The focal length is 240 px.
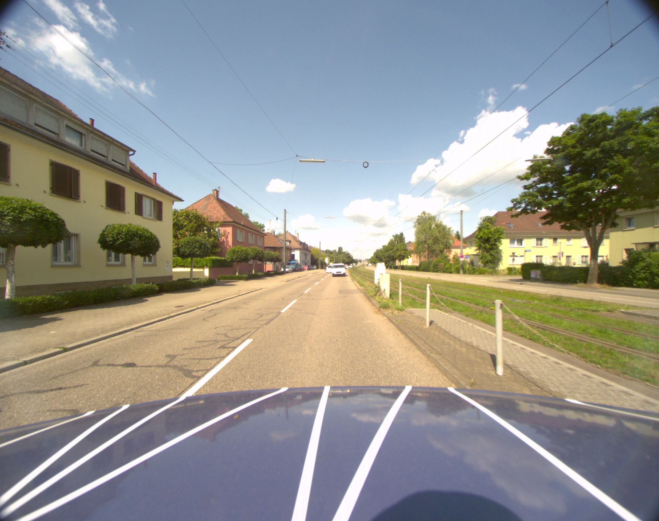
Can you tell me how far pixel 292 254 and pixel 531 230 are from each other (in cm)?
4791

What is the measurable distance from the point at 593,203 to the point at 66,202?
97.7 feet

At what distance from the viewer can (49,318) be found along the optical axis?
747cm

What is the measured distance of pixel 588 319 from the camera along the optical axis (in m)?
7.73

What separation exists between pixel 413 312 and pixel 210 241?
2413cm

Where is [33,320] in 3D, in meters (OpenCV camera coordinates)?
(-8.91, 1.81, 7.12)

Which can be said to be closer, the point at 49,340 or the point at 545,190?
the point at 49,340

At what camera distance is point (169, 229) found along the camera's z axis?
709 inches

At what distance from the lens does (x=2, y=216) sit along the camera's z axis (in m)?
6.71

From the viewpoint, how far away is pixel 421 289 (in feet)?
55.7

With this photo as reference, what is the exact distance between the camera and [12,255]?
9.20 meters

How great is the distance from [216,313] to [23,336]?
14.8ft

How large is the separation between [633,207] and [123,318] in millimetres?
27202

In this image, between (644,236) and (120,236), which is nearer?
(120,236)

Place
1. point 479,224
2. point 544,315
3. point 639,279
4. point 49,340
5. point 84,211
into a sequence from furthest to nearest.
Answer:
point 479,224 → point 639,279 → point 84,211 → point 544,315 → point 49,340

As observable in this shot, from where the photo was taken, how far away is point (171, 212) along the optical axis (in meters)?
18.2

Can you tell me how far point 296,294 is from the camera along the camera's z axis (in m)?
13.8

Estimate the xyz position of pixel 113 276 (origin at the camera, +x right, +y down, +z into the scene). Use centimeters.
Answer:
(-1214, 89, 1334)

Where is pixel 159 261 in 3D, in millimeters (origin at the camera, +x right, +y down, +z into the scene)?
(-12071, 90, 16913)

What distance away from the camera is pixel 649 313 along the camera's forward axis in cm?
815

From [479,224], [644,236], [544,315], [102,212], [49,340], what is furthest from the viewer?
[479,224]

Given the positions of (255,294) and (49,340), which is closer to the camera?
(49,340)

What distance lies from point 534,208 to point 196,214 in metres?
30.3
